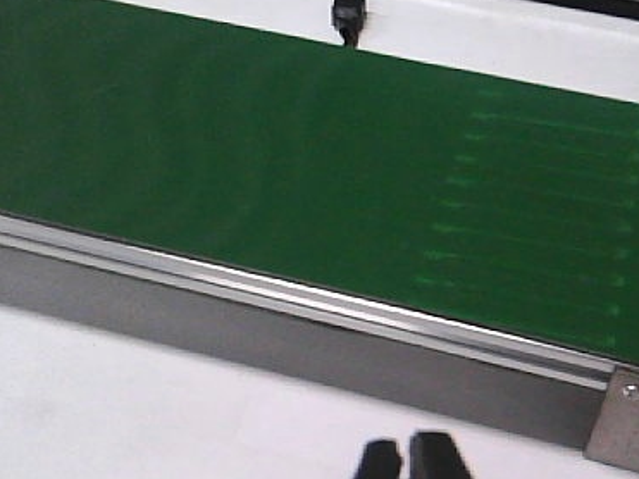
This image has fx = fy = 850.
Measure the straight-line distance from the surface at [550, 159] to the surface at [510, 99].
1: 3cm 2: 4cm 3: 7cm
2
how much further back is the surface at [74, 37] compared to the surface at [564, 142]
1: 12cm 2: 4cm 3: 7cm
3
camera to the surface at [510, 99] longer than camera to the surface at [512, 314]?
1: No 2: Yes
2
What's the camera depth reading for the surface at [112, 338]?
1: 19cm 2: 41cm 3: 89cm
2
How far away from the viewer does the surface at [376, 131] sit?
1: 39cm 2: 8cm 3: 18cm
1
